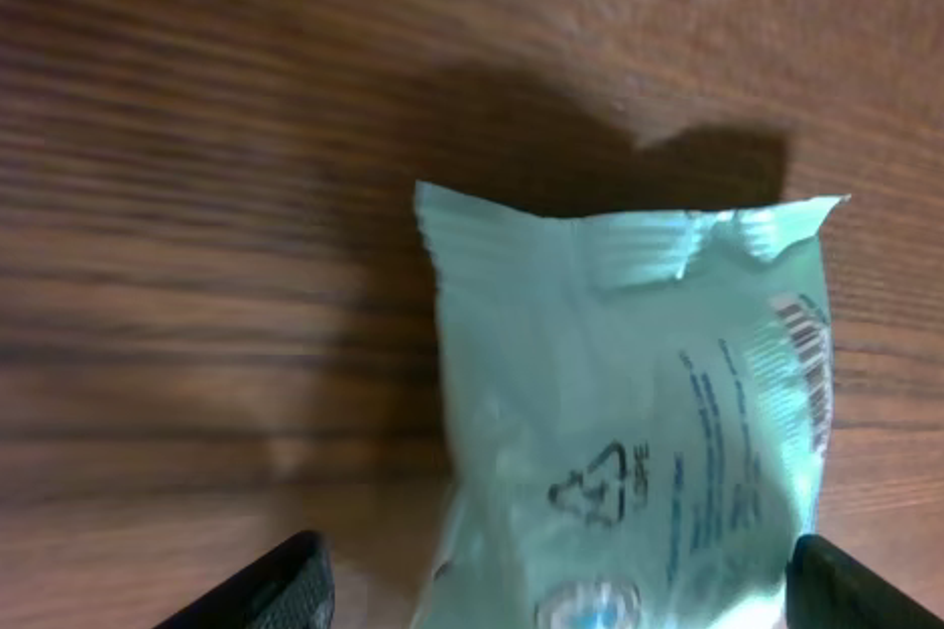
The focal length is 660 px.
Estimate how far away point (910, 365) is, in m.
0.166
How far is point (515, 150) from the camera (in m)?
0.095
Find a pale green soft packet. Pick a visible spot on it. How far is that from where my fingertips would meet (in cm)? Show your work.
Where the fingertips would meet: pixel (553, 568), depth ≈ 9.5 cm
Pale green soft packet: pixel (634, 321), depth ≈ 9.7 cm
Ahead = object depth − fingertip depth = 9.7 − 9.5 = 0.2 cm
Right of the fingertips ≈ 1.2 cm
Down from the fingertips ≈ -3.6 cm
Distance = √(ahead² + right² + down²) = √(0.2² + 1.2² + (-3.6)²) = 3.8 cm
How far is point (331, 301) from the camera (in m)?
0.093
